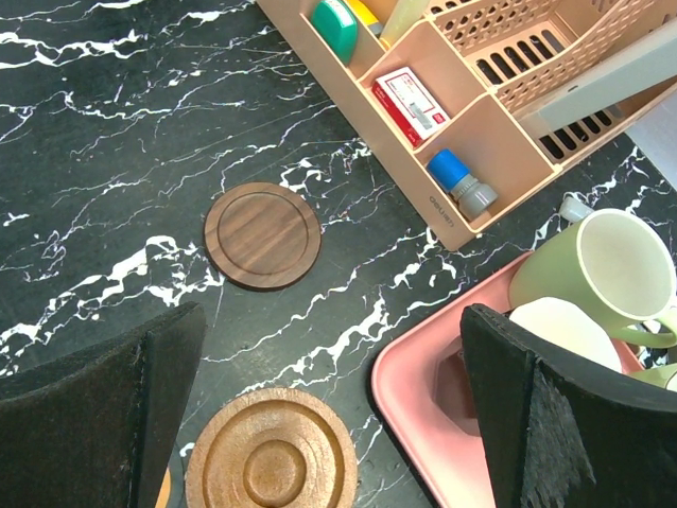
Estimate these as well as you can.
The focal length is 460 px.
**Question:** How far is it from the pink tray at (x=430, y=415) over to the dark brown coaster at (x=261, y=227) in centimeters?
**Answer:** 19.1 cm

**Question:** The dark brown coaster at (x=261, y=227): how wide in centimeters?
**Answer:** 8.7 cm

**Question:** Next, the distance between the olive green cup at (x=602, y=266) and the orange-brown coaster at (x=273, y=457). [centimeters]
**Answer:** 27.3 cm

